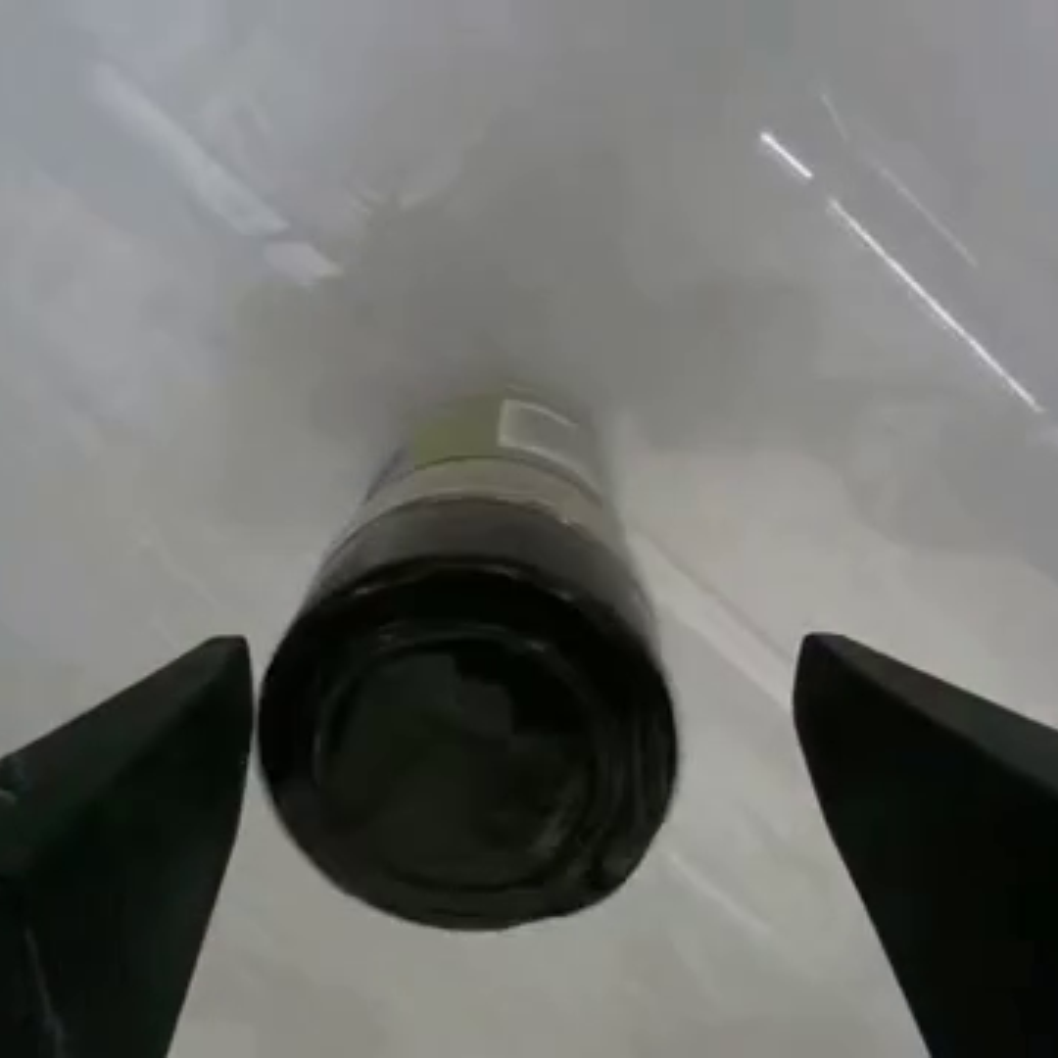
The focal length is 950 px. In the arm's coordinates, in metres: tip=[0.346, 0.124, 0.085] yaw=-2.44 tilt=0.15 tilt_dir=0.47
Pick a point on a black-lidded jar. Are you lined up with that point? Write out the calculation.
Black-lidded jar: at (465, 695)
Where the gripper would land: (551, 688)
Gap right in the picture ≈ -0.008 m
Gap up in the picture ≈ 0.006 m
Picture right, in the arm's axes = (cos(yaw), sin(yaw)) = (cos(-2.44), sin(-2.44)) = (-0.764, -0.645)
Picture up, in the arm's axes = (-sin(yaw), cos(yaw)) = (0.645, -0.764)
Move = gap right × picture right + gap up × picture up = -0.008 × (-0.764, -0.645) + 0.006 × (0.645, -0.764) = (0.010, 0.001) m
New position = tip + move = (0.346, 0.124) + (0.010, 0.001) = (0.356, 0.125) m
Distance to move = √(0.010² + 0.001²) = 0.010 m
Lined up (within 0.02 m)? 0.010 < 0.02, so yes
